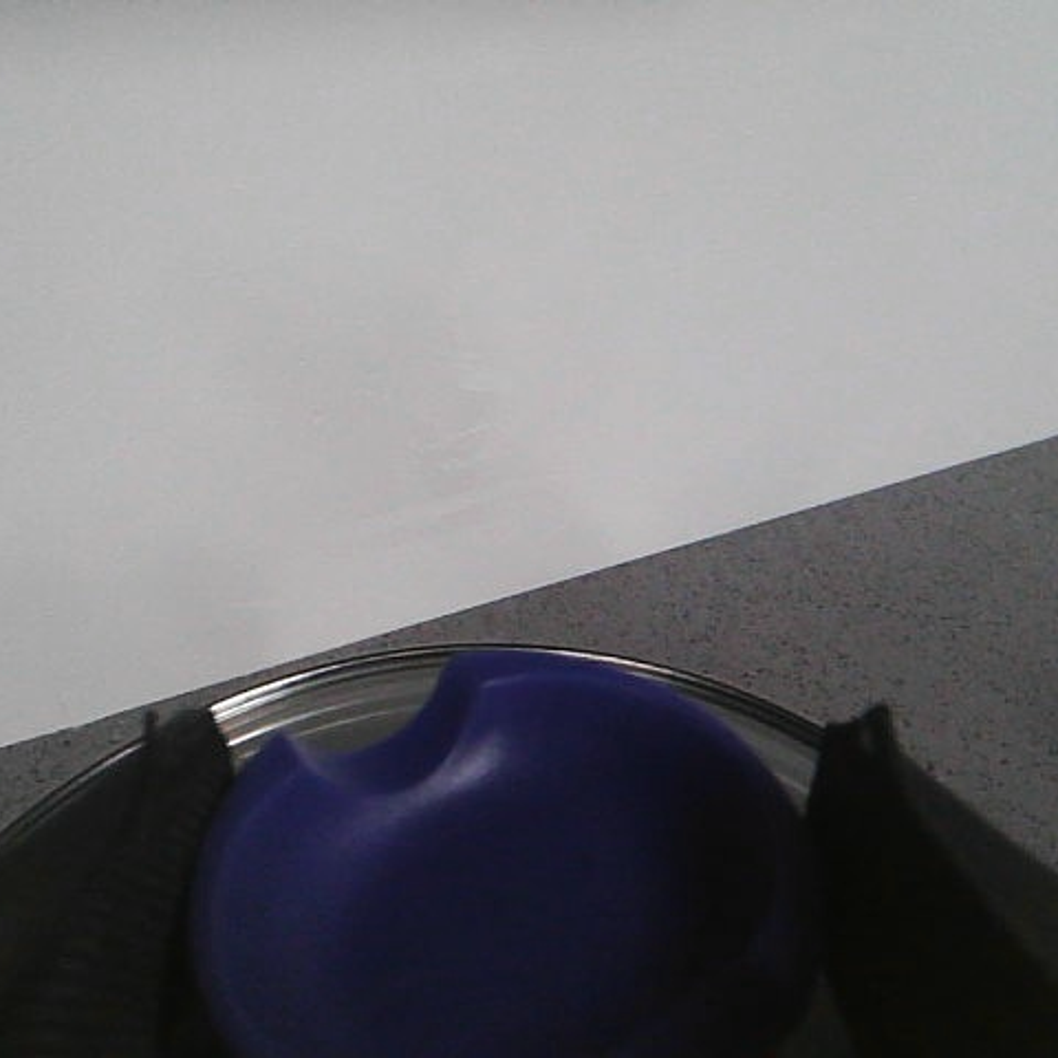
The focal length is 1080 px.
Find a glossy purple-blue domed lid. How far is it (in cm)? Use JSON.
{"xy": [560, 869], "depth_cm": 11.0}
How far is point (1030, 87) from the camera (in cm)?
46.0
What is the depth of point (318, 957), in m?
0.102
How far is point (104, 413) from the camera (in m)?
0.343
